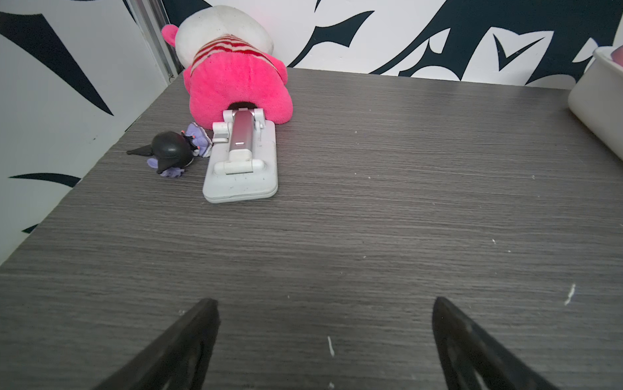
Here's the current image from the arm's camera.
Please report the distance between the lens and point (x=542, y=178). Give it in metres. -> 0.240 m
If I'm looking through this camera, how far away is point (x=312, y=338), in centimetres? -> 14.8 cm
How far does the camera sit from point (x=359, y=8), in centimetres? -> 34.2 cm
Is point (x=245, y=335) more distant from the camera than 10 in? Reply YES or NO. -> NO
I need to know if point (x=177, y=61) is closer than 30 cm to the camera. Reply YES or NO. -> NO
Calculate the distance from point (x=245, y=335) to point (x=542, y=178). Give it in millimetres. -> 333 mm
